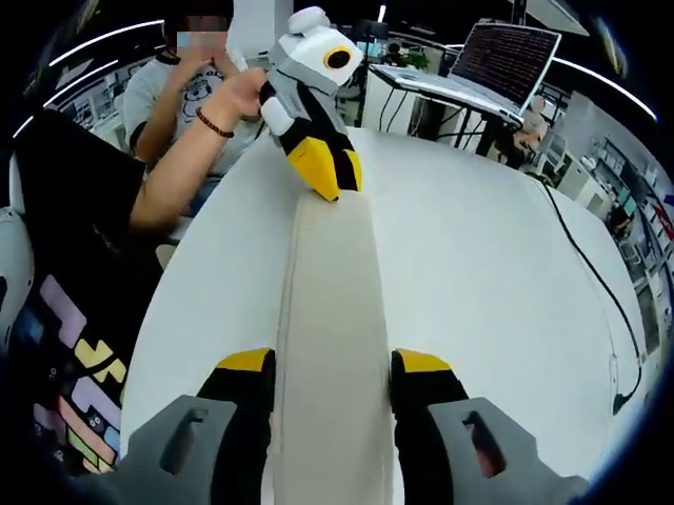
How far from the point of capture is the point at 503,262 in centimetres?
18.4

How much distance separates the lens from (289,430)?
0.234 feet

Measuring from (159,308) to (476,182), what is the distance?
0.42m

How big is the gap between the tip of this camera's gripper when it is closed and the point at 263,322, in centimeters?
6.0

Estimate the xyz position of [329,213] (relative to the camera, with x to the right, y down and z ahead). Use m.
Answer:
(-0.004, -0.027, 0.153)

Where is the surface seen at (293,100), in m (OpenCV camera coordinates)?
(-0.034, -0.127, 0.153)

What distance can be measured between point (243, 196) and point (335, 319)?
0.17 metres

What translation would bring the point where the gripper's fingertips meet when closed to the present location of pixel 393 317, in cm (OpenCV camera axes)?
(3.0, -1.0, 1.9)

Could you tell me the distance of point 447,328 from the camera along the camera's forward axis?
0.463 feet

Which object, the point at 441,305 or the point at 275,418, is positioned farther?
the point at 441,305

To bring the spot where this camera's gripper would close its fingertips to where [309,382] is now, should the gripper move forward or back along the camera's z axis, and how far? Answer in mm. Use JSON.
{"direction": "back", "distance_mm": 40}

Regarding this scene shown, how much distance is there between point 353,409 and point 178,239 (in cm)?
32.1

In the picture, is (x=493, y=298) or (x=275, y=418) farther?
(x=493, y=298)

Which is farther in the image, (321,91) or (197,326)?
(321,91)

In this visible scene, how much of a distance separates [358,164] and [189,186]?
228 millimetres

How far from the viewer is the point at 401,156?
0.30 m

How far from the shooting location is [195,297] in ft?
0.47

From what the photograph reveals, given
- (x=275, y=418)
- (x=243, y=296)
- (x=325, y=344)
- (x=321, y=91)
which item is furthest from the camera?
(x=321, y=91)

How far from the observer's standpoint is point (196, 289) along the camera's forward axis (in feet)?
0.49

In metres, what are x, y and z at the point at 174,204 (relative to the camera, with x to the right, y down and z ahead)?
(-0.228, -0.068, 0.252)

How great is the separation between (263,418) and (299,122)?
0.599ft

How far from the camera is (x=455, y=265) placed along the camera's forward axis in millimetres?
178

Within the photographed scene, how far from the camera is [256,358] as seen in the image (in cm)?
9.2

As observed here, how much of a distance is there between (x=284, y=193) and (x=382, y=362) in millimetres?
188

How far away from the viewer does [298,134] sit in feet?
0.49

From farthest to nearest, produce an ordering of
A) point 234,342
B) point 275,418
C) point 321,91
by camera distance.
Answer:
point 321,91
point 234,342
point 275,418

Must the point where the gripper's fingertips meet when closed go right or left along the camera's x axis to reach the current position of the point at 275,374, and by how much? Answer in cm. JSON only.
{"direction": "left", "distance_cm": 3.9}
